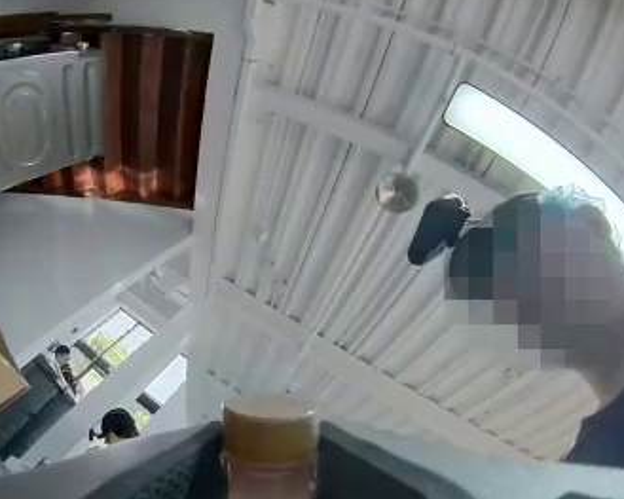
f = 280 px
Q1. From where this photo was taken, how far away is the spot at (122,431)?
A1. approx. 1.10 meters

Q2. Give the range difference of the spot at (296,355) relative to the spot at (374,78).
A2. approx. 1.26 meters

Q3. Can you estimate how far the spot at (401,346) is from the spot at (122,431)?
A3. approx. 2.03 meters

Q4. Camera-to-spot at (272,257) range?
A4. approx. 2.27 meters

